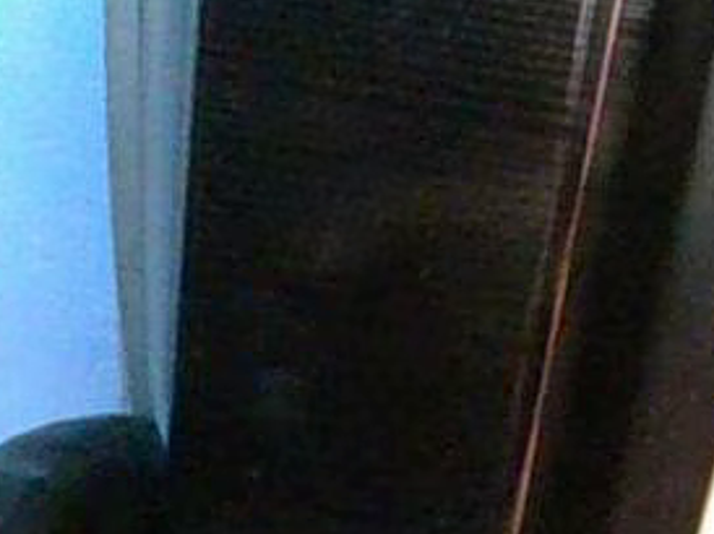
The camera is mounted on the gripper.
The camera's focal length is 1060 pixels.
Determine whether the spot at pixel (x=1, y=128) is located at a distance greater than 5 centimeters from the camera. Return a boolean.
true

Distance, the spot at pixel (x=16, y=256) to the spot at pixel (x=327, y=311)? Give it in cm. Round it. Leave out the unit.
4

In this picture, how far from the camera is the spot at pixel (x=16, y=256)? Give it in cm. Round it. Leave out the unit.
10

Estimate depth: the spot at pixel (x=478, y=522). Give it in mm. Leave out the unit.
79

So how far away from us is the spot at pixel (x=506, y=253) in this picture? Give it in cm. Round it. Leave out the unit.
7

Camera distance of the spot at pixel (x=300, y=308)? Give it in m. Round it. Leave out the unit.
0.08

